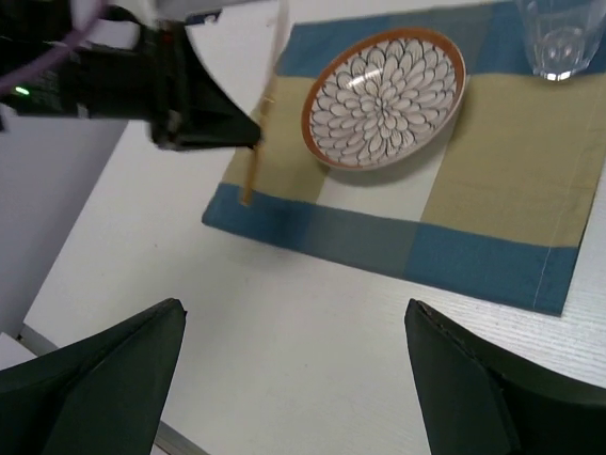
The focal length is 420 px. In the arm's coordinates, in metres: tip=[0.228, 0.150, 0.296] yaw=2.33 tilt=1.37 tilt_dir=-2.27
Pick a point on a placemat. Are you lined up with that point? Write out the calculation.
Placemat: at (480, 216)
Where the gripper would land, going straight down: (450, 403)
Error right in the image ≈ 0.055 m
Error up in the image ≈ 0.177 m
Image right, in the arm's axes = (cos(yaw), sin(yaw)) = (cos(2.33), sin(2.33)) = (-0.688, 0.725)
Image up, in the arm's axes = (-sin(yaw), cos(yaw)) = (-0.725, -0.688)
Move = error right × image right + error up × image up = 0.055 × (-0.688, 0.725) + 0.177 × (-0.725, -0.688) = (-0.166, -0.082) m
New position = tip + move = (0.228, 0.150) + (-0.166, -0.082) = (0.062, 0.068) m
Distance to move = √((-0.166)² + (-0.082)²) = 0.185 m
Lined up (within 0.02 m)? 0.185 ≥ 0.02, so no
